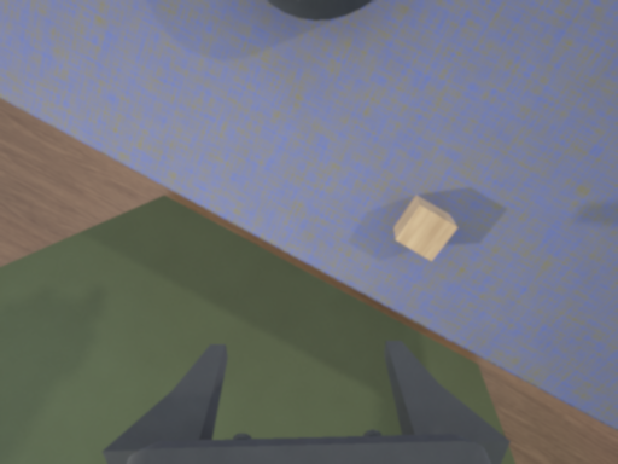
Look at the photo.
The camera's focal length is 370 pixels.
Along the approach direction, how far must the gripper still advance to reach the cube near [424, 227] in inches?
Around 3.5 inches.
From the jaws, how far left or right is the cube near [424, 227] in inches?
Right: 2.9 inches.
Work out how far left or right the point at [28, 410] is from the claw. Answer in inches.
Left: 11.7 inches.
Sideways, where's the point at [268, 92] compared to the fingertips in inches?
Left: 0.9 inches.
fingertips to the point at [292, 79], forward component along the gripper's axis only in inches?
Around 5.7 inches.
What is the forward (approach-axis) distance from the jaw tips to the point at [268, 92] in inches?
Around 5.8 inches.
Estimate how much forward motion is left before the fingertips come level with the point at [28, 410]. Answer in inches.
Around 6.0 inches.
